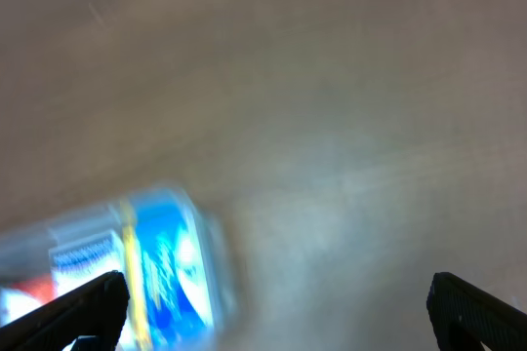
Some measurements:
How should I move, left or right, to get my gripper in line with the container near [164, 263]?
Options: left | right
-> left
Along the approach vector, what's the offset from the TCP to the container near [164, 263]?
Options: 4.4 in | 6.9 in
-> 6.9 in
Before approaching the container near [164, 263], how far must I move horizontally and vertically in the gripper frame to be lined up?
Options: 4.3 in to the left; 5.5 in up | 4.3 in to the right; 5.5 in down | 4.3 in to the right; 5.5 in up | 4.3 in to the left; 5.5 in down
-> 4.3 in to the left; 5.5 in down
